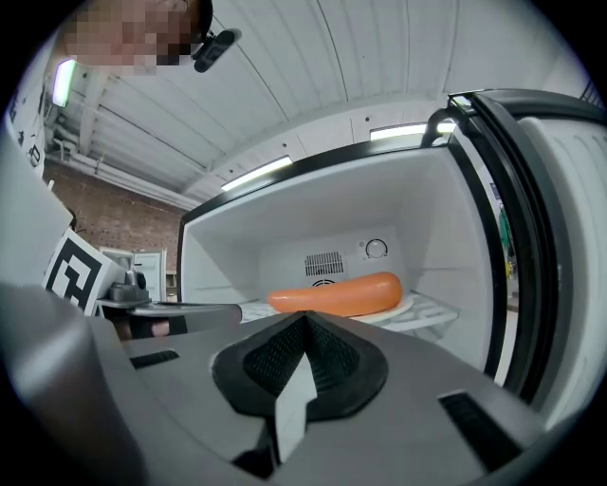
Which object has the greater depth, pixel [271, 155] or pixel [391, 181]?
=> pixel [271, 155]
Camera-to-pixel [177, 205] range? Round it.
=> approx. 202cm
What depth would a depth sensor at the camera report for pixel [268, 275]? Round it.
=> approx. 35cm
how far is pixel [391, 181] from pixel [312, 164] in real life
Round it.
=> approx. 9cm
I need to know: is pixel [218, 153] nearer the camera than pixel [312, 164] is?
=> no
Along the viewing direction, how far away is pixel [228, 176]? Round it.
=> approx. 211cm
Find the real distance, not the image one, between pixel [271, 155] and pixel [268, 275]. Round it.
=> approx. 211cm
